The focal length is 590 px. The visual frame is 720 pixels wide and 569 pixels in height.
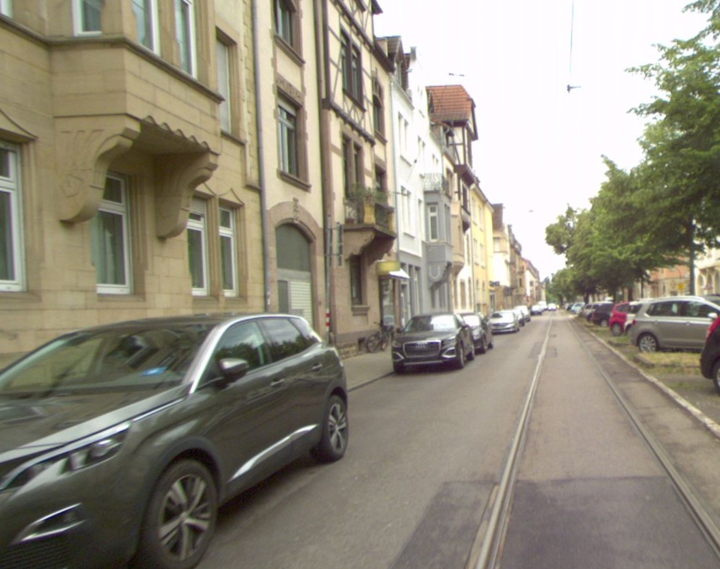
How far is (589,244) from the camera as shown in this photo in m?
38.3

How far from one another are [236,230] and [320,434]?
8.94 meters

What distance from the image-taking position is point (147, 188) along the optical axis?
38.7ft

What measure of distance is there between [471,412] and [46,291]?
6.08 m

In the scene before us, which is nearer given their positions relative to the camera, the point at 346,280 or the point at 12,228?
the point at 12,228

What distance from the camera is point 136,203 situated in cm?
1157

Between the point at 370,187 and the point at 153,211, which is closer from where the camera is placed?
the point at 153,211

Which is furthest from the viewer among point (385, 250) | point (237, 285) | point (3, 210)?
point (385, 250)

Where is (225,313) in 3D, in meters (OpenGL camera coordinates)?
(-2.51, -0.61, -13.73)

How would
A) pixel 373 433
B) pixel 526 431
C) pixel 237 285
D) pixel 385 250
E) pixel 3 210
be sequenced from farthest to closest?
pixel 385 250 > pixel 237 285 > pixel 3 210 > pixel 373 433 > pixel 526 431

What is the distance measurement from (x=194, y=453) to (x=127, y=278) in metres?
7.79

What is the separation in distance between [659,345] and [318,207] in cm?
1059

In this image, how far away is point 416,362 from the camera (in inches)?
586

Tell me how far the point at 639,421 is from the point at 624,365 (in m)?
6.88

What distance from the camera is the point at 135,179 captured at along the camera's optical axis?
11.6 m

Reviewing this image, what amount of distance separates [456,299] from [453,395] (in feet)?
98.9

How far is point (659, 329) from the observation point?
46.0ft

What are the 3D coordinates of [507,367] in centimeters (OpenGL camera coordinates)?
(402, -223, -1559)

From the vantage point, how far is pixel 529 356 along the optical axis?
60.1ft

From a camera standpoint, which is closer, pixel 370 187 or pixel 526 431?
pixel 526 431

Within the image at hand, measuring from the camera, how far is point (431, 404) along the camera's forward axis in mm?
10597

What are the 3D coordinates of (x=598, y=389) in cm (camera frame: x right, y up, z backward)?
(444, -197, -1035)

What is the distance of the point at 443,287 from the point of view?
120 ft
